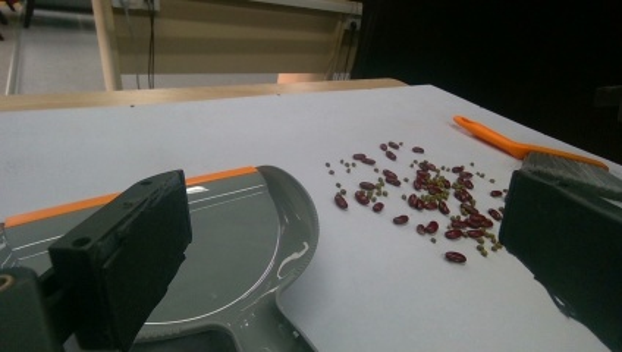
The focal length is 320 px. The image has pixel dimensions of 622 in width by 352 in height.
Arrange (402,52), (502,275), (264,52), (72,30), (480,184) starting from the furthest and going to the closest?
(72,30) → (264,52) → (402,52) → (480,184) → (502,275)

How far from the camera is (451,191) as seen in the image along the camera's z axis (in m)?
0.333

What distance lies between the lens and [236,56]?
161.3 cm

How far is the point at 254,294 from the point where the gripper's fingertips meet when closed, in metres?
0.107

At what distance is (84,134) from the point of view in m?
0.298

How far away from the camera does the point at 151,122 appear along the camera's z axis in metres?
0.343

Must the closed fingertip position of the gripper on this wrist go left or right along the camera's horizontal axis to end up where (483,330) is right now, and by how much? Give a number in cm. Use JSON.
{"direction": "right", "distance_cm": 9.7}

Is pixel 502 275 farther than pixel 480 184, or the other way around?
pixel 480 184

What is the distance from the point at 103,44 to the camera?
1.393m

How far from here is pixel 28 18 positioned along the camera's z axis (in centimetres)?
288.2

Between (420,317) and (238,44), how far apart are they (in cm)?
163.2

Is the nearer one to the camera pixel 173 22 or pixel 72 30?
pixel 173 22

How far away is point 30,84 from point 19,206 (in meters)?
2.267

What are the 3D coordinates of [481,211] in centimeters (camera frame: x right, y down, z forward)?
(16.6, 3.5, 30.9)

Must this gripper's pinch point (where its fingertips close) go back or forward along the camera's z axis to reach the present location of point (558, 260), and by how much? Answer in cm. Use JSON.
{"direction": "back", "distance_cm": 3.9}

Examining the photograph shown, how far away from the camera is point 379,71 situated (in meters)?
1.413

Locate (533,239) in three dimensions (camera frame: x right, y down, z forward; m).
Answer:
(0.055, 0.016, 0.079)

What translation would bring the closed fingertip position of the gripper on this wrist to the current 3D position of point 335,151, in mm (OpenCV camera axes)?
(17, -29, 249)

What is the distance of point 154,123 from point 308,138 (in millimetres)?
169

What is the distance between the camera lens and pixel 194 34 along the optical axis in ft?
4.733

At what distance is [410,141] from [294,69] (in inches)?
60.51

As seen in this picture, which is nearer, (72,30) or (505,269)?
(505,269)

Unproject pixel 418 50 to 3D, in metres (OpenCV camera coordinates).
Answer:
(0.399, -0.466, 1.176)

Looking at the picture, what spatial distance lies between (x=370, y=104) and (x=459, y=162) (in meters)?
0.184

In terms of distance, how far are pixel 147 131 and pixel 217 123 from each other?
7.5 centimetres

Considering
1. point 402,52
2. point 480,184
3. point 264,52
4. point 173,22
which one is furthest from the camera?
point 264,52

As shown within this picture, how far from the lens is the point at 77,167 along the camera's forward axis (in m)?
0.255
